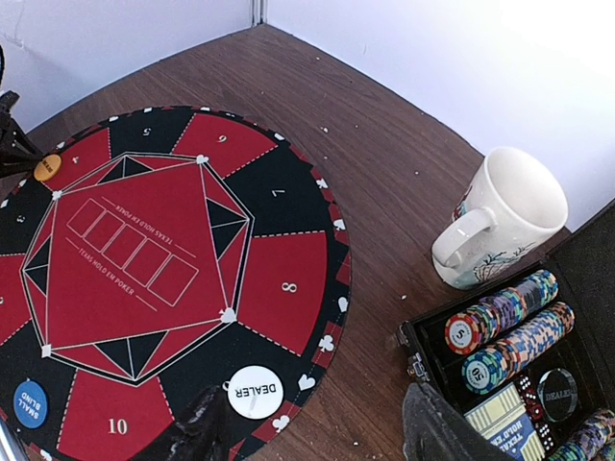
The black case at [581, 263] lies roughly 14 inches from the fingertips.
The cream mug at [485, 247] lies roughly 9 inches from the fingertips.
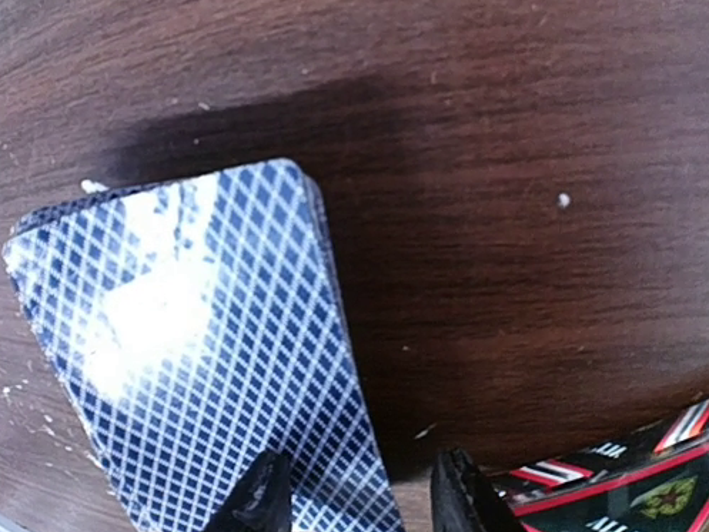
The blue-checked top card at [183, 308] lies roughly 2 inches from the fingertips.
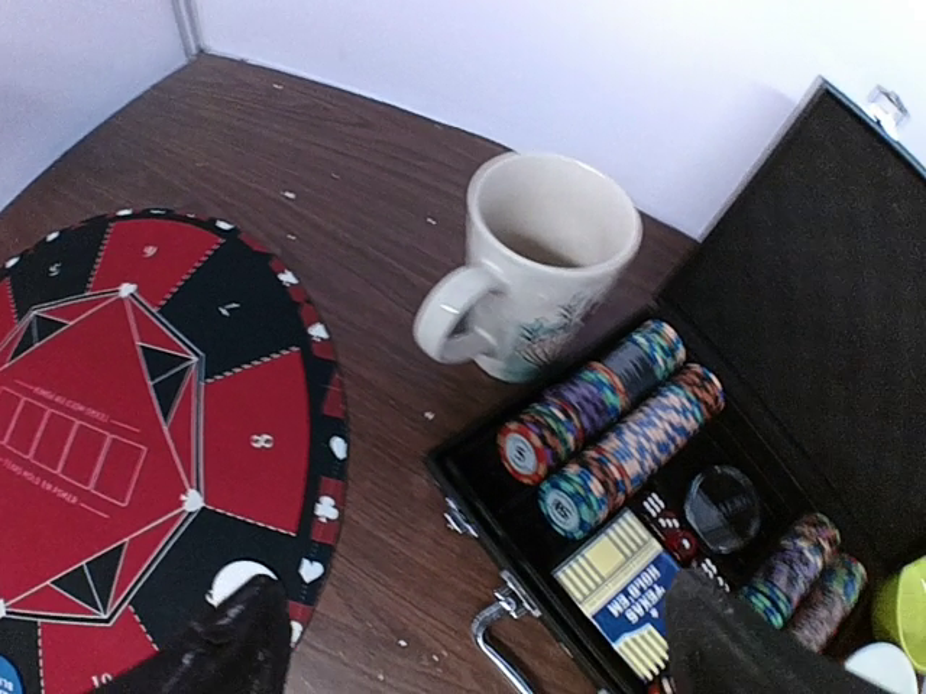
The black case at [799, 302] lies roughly 12 inches from the fingertips.
